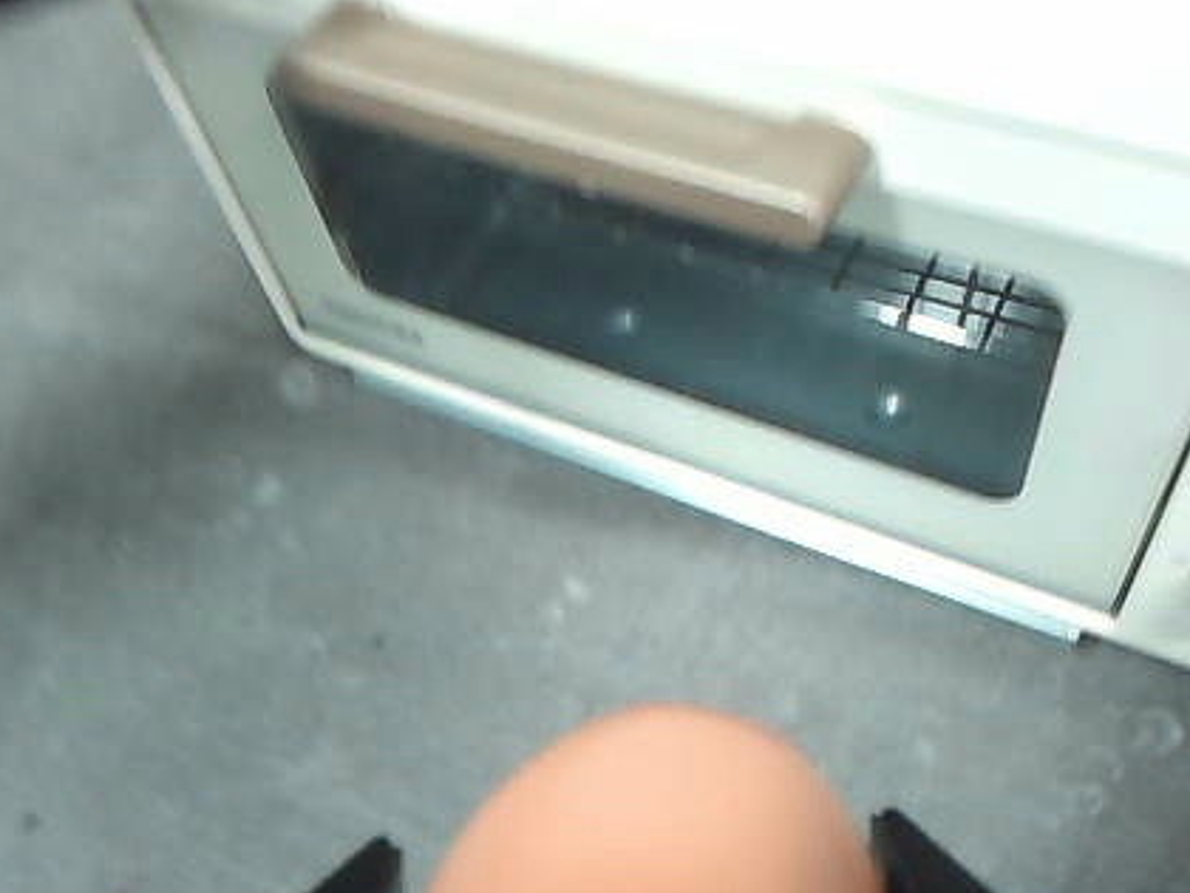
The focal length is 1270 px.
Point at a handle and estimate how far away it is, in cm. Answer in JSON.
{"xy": [769, 180], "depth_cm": 25.5}
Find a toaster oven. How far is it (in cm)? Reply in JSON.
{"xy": [1041, 265], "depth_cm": 27.3}
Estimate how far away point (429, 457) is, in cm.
46.5
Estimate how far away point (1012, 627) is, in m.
0.406
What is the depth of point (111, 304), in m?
0.520
